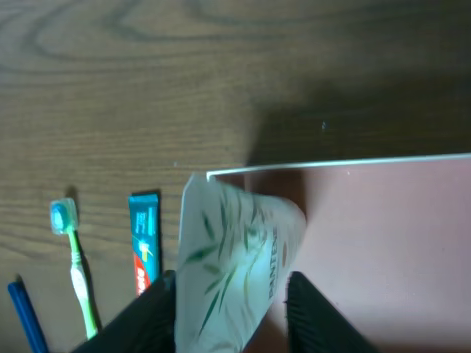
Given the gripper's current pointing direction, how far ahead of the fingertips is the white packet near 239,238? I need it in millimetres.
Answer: Approximately 21 mm
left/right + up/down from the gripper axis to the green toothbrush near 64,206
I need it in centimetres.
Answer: 17.3 cm left; 9.3 cm down
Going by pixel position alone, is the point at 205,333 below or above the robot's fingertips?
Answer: Below
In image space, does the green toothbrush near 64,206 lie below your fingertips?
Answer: No
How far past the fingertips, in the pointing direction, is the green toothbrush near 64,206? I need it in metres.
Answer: Approximately 0.218 m
